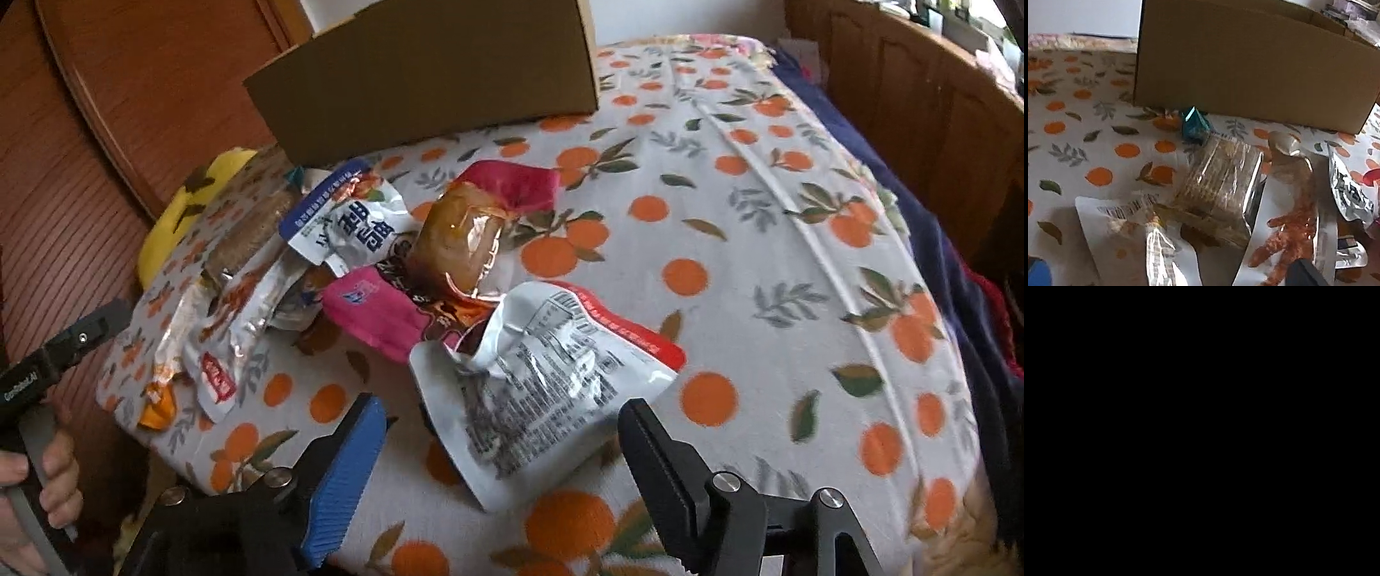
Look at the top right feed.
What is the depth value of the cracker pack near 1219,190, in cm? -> About 18.7 centimetres.
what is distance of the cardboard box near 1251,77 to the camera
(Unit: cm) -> About 30.7 centimetres.
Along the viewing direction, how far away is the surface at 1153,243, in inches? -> About 6.1 inches.
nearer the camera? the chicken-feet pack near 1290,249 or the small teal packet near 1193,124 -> The chicken-feet pack.
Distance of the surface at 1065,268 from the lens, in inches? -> About 5.9 inches.
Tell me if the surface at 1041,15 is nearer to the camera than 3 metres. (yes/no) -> Yes.
